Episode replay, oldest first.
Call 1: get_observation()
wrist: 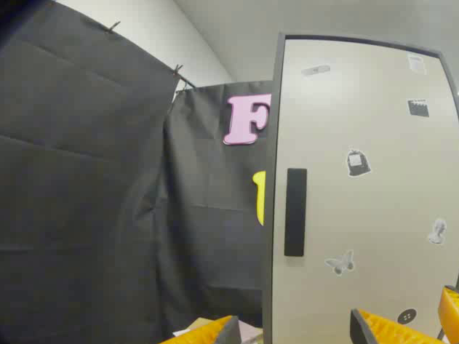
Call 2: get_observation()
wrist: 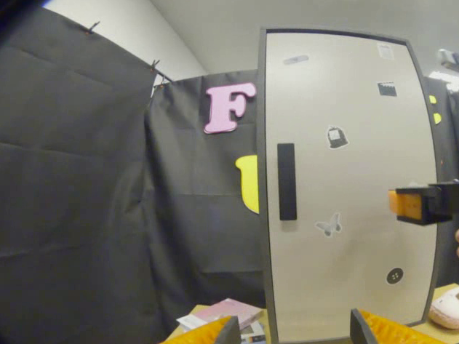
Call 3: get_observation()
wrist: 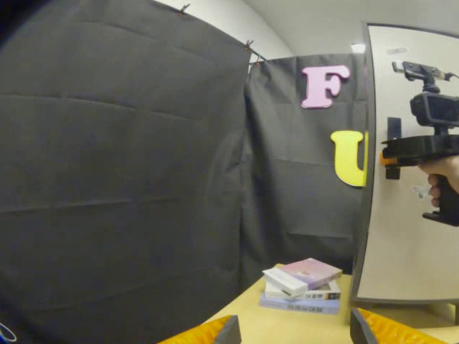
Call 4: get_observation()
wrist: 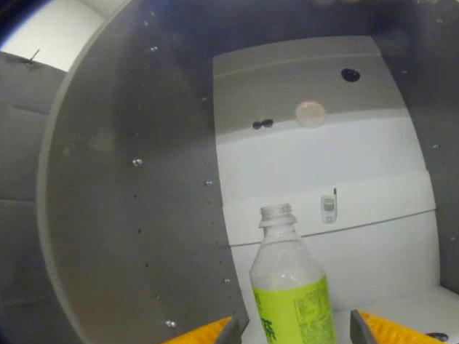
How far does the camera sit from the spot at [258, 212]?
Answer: 37.2 cm
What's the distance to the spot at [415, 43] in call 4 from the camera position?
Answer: 22.7 cm
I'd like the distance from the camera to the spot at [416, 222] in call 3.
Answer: 37.2 cm
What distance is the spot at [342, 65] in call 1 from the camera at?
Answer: 37.0 cm
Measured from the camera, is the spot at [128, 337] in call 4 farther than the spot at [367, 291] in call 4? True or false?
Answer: false
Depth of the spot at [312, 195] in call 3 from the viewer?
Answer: 109.1 cm
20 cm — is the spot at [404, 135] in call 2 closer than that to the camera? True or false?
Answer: false
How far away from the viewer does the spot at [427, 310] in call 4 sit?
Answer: 18.8 cm
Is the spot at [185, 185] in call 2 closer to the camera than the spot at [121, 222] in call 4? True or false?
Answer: false
